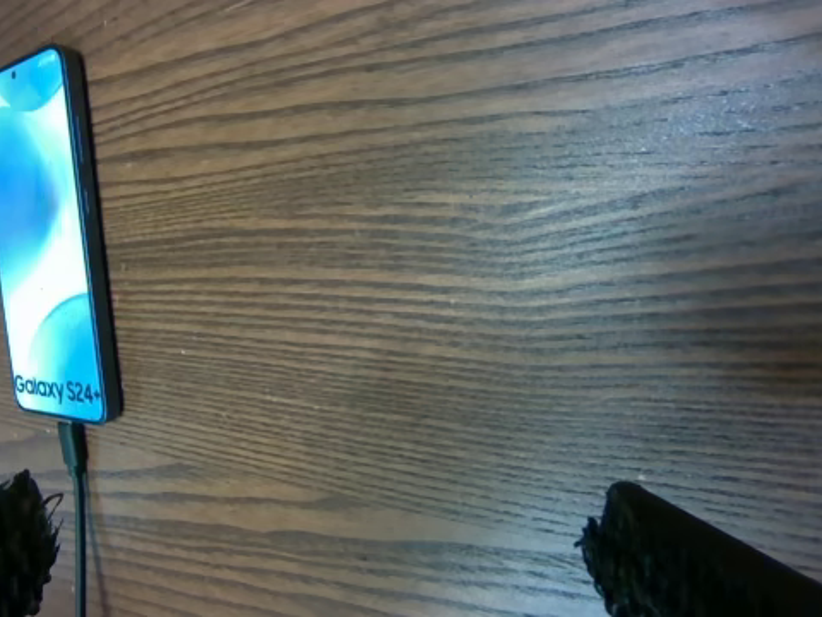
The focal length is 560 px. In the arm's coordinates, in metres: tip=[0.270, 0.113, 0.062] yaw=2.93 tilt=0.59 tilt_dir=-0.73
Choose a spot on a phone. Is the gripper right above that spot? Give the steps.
Phone: pixel (28, 96)
Spot straight below the gripper: (466, 397)
Error right in the picture: about -0.190 m
Error up in the picture: about 0.100 m
Picture right, in the arm's axes = (cos(yaw), sin(yaw)) = (cos(2.93), sin(2.93)) = (-0.978, 0.210)
Picture up, in the arm's axes = (-sin(yaw), cos(yaw)) = (-0.210, -0.978)
Move = error right * picture right + error up * picture up = -0.190 * (-0.978, 0.210) + 0.100 * (-0.210, -0.978) = (0.165, -0.138) m
Goal = tip + move = (0.270, 0.113) + (0.165, -0.138) = (0.435, -0.025) m
Length of the move = sqrt(0.165^2 + (-0.138)^2) = 0.215 m
Lined up (within 0.02 m)? 0.215 >= 0.02, so no
